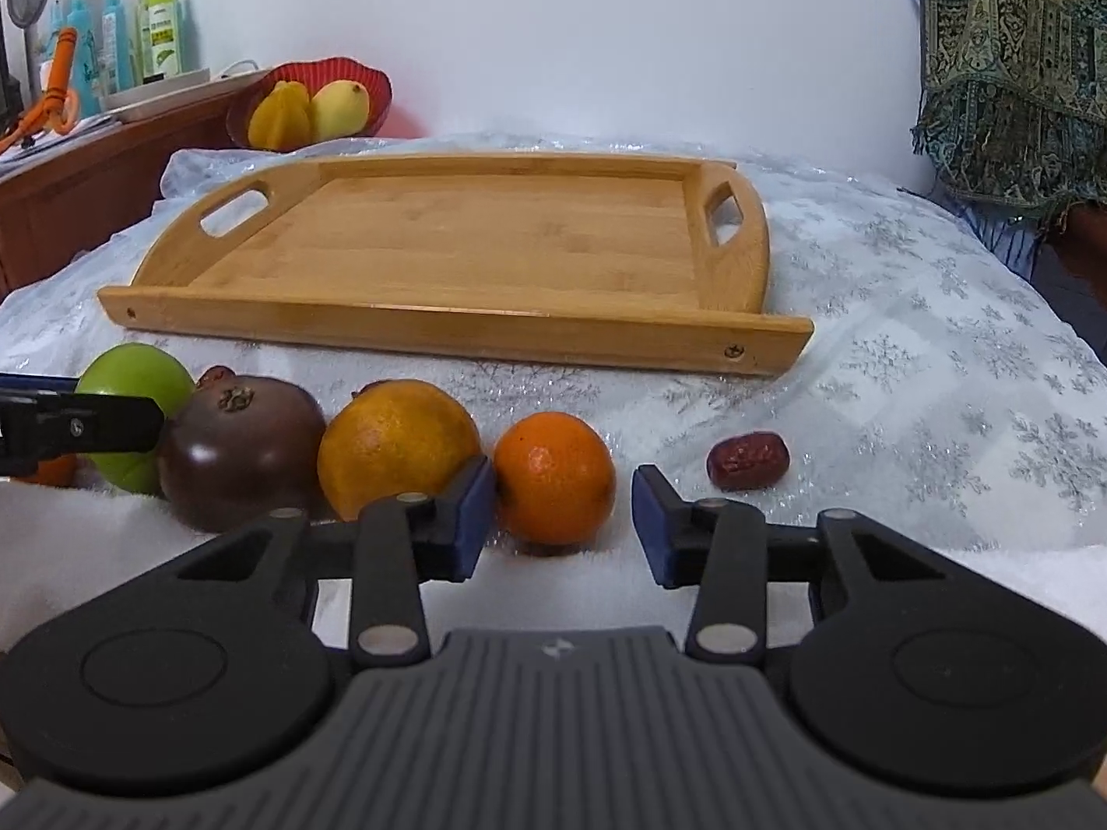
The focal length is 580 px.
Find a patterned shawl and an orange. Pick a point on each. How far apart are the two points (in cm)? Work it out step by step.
Patterned shawl: at (1005, 120), depth ~ 48.0 cm
Orange: at (556, 468), depth ~ 13.6 cm
Gap across the image ~ 57.4 cm
Depth gap = 48.0 - 13.6 = 34.4 cm
Distance = sqrt(gap across the image**2 + depth gap**2) = sqrt(57.4**2 + 34.4**2) = 66.9 cm
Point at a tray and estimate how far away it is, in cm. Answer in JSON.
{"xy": [517, 257], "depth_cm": 31.6}
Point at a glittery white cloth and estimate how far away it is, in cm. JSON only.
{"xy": [940, 404], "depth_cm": 21.7}
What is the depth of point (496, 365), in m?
0.246
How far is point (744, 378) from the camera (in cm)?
23.2
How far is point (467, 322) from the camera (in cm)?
23.6
